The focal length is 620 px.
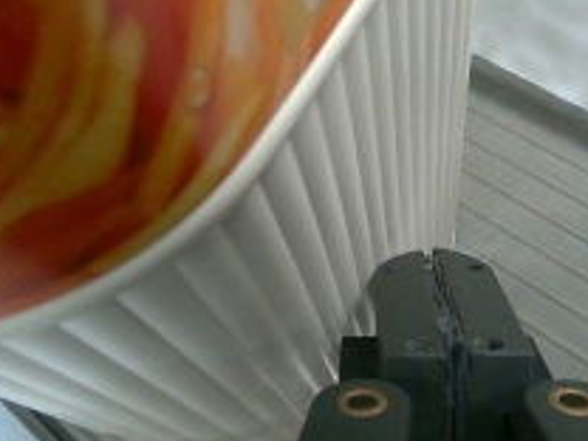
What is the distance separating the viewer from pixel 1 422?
17.1cm

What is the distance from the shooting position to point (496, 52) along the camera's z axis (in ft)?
0.635

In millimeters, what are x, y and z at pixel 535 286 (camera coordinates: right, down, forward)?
(65, 18, 158)

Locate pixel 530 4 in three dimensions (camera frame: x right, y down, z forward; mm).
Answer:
(66, -61, 170)

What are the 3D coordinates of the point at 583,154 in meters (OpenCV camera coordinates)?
(0.086, -0.020, 0.174)

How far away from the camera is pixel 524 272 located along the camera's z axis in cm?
16.1

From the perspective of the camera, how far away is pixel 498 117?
186 millimetres

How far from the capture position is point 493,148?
18.1 centimetres

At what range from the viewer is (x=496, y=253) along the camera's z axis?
16.5cm

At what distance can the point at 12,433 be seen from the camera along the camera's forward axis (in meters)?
0.168

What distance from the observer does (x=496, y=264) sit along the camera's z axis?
16.3 cm

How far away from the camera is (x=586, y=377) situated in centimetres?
14.4
